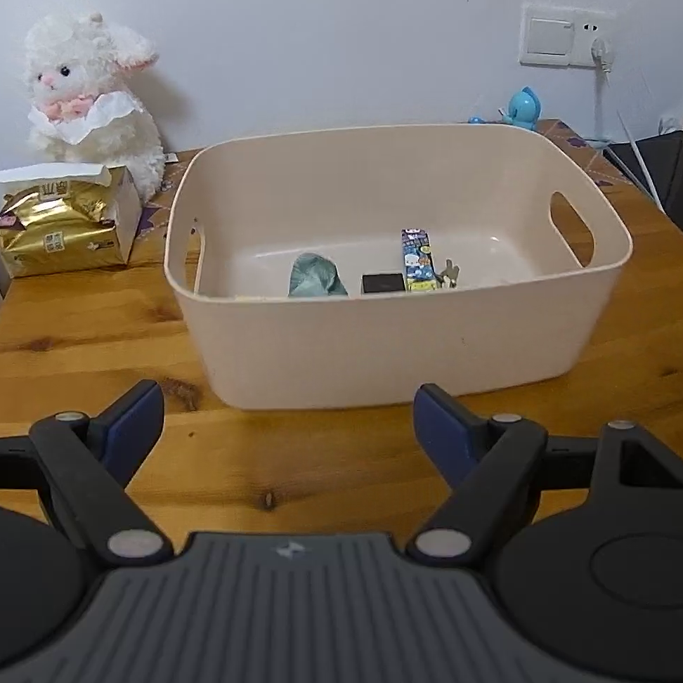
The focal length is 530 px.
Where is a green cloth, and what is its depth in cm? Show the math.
Pixel: (316, 276)
Edge pixels: (290, 275), (339, 275)
Span in pixels = 339 − 290 = 49 px
Real span ≈ 3.6 cm
Depth = focal length × real span / span in pixels = 530 × 3.6 / 49 = 38.9 cm
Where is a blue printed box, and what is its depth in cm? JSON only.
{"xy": [418, 250], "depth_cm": 43.9}
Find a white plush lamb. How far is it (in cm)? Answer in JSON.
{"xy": [90, 109], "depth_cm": 50.6}
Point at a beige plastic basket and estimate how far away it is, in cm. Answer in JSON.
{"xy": [388, 355], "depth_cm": 29.9}
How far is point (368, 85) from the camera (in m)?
0.660
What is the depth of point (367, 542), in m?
0.060
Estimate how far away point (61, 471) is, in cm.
7.6
